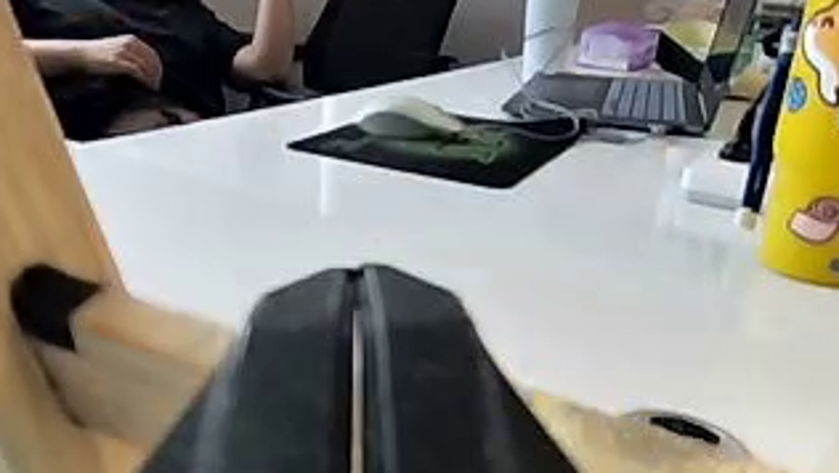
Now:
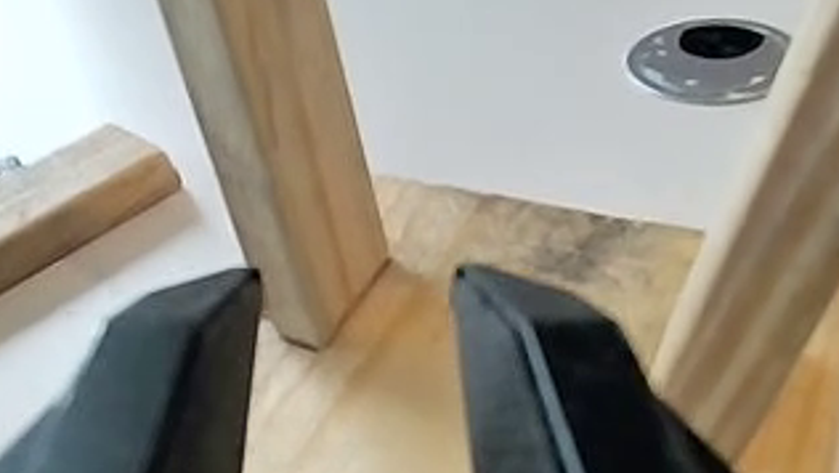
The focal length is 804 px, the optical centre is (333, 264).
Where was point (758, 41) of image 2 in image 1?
[715, 439]
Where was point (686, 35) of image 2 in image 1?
[654, 420]
